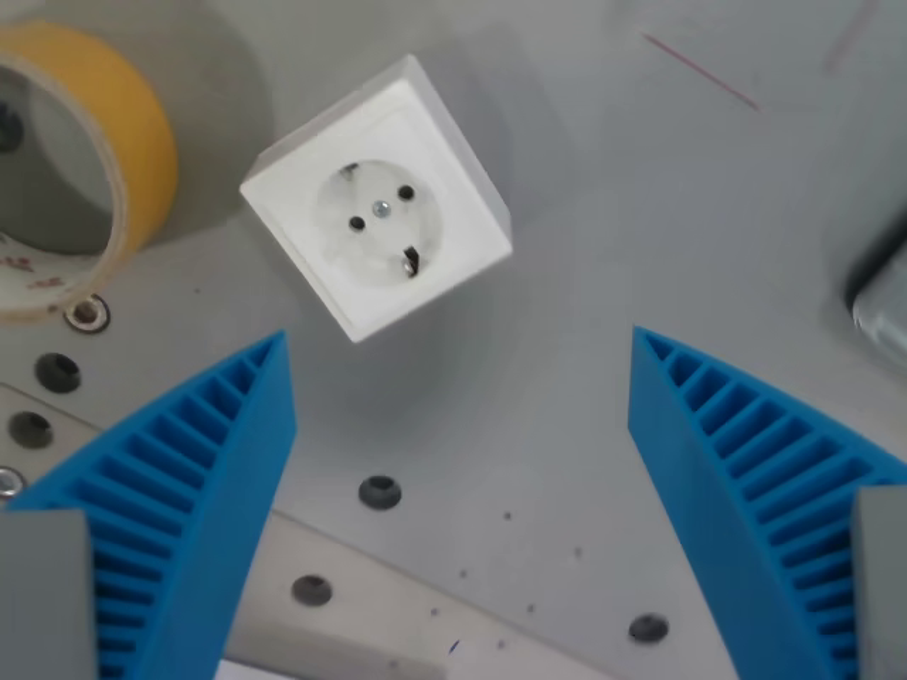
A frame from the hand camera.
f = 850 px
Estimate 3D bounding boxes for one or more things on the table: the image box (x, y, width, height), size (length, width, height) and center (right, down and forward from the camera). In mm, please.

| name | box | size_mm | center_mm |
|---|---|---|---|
| white power socket | [241, 57, 271, 284] | [64, 63, 49] | [-22, -48, 283] |

